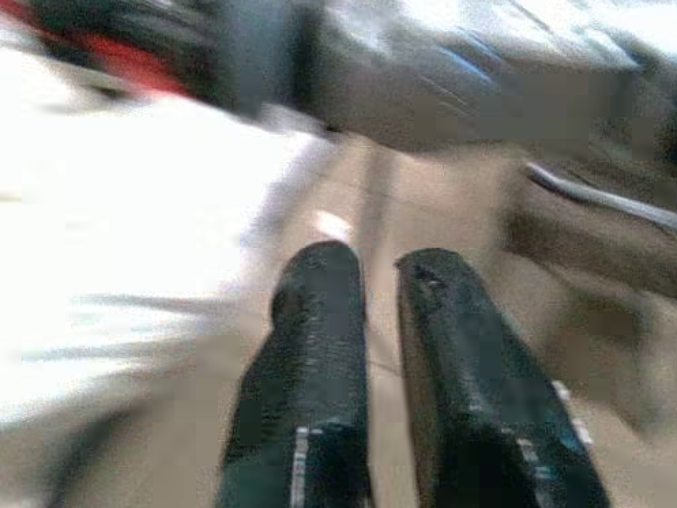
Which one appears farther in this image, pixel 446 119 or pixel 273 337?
pixel 446 119

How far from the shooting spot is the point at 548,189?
929 millimetres

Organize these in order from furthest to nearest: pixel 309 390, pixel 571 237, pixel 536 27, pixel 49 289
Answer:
pixel 571 237 > pixel 49 289 > pixel 536 27 > pixel 309 390

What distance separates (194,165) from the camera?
0.357 m

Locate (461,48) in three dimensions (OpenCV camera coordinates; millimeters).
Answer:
(40, -67, 175)

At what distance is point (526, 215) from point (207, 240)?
2.396 ft

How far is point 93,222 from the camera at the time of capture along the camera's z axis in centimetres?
30.2

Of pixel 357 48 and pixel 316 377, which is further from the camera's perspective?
pixel 357 48

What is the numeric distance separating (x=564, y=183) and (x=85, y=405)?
857 millimetres

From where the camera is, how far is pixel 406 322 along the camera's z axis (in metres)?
0.083

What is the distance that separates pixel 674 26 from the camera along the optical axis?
6.98 inches

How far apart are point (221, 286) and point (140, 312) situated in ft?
0.136

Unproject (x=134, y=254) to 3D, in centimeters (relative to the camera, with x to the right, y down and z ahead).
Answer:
(-10.9, 0.0, 28.9)

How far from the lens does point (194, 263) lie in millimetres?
291

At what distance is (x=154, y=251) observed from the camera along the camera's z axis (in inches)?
11.55

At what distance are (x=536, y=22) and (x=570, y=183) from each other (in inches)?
31.60

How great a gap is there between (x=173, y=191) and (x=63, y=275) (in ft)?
0.288

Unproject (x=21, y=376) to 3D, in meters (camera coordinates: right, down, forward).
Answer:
(-0.131, 0.050, 0.224)

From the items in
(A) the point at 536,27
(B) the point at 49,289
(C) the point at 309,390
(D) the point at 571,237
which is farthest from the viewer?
(D) the point at 571,237

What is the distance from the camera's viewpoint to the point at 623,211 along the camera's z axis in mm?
889

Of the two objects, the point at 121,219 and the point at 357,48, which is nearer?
the point at 357,48

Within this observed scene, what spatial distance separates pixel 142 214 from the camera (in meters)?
0.314

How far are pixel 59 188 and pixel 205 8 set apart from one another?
0.629 feet
